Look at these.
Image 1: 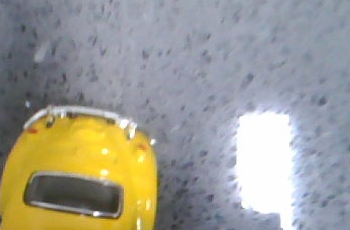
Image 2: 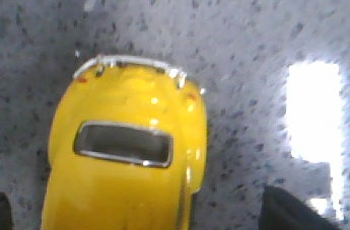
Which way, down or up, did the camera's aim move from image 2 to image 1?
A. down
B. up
B
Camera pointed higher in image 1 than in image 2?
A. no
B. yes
B
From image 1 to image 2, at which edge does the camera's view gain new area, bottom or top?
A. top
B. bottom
B
